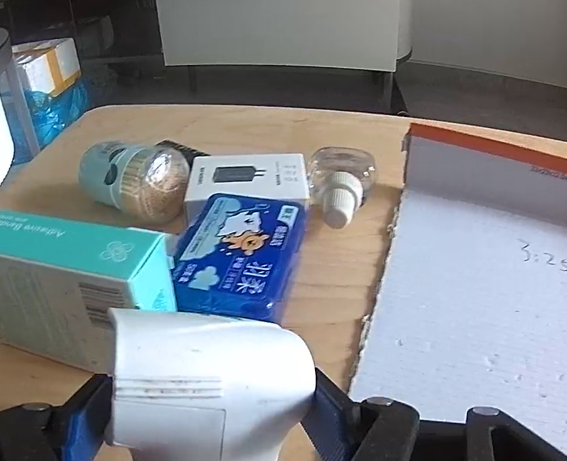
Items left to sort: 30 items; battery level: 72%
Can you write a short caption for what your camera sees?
Small boxes, a blue packet and clear containers sit on a wooden table beside a large piece of white cardboard.
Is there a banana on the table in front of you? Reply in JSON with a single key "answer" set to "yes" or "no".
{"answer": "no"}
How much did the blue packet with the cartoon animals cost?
I can't tell what it cost from what I see.
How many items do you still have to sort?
I have 30 items left to sort.
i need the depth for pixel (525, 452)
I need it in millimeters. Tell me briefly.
Close to 76 millimeters.
